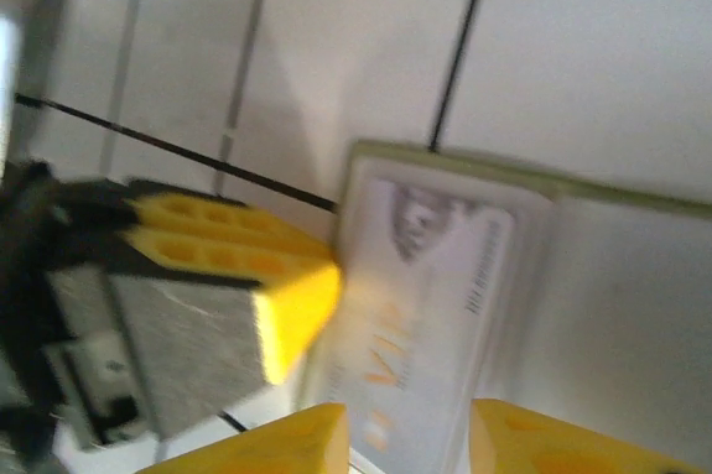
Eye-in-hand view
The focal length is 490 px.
Measured end to end, the white credit card near <425, 259> is approximately 87 millimetres.
